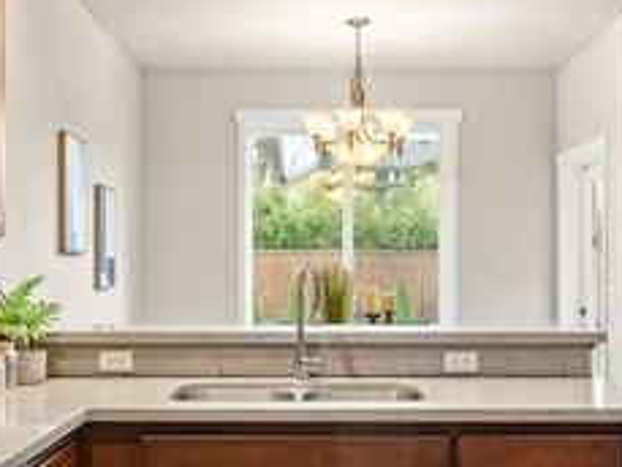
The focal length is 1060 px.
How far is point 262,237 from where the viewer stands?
7538mm

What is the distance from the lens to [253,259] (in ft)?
24.6

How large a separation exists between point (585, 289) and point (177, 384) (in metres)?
4.20

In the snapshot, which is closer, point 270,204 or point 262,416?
point 262,416

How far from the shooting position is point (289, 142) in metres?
7.58

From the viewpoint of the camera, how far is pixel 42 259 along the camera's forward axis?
4.68m

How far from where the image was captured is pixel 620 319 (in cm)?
563

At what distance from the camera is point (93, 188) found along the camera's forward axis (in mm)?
5776

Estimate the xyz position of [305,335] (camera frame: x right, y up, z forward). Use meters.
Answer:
(-0.01, -0.33, 3.39)

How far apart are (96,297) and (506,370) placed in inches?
120

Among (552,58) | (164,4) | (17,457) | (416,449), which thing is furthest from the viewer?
(552,58)

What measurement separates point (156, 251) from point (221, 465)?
4.79 metres

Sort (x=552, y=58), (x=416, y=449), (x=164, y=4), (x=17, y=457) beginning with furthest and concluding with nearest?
(x=552, y=58) → (x=164, y=4) → (x=416, y=449) → (x=17, y=457)

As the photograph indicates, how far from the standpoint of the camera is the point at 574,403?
2757 mm

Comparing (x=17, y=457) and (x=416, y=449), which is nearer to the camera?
(x=17, y=457)

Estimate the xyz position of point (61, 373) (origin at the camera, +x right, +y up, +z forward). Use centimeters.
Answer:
(-82, -46, 351)

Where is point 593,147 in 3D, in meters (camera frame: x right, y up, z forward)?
(1.71, 0.51, 6.31)

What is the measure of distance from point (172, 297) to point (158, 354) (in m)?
3.95

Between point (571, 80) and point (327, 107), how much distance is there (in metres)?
1.71

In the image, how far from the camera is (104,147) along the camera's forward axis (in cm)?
611

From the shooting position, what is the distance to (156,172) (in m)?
7.44

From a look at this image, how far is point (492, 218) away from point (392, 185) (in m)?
0.75

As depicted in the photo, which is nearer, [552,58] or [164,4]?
[164,4]
